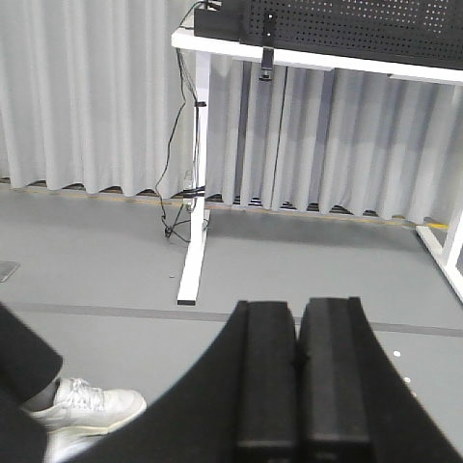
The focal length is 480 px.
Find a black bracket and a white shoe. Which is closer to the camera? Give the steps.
Black bracket: at (266, 45), depth ~ 128.9 cm
White shoe: at (89, 410), depth ~ 98.9 cm
Depths: 98.9 < 128.9
Closer: white shoe
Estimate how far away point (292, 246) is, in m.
1.992
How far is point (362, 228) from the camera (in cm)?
223.7
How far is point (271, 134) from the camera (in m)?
2.083
